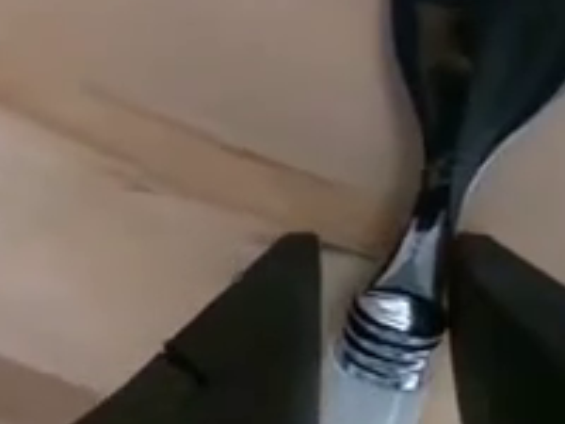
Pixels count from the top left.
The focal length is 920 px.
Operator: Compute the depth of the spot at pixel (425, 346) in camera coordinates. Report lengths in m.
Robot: It's about 0.103 m away.
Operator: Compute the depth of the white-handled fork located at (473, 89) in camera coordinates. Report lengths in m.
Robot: It's about 0.089 m away.
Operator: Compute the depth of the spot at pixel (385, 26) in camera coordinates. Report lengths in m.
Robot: It's about 0.090 m away.
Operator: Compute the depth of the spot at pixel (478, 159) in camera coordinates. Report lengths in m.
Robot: It's about 0.093 m away.
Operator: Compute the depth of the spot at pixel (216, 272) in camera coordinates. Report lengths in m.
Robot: It's about 0.111 m away.
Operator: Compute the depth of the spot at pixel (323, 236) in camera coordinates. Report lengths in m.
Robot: It's about 0.106 m away.
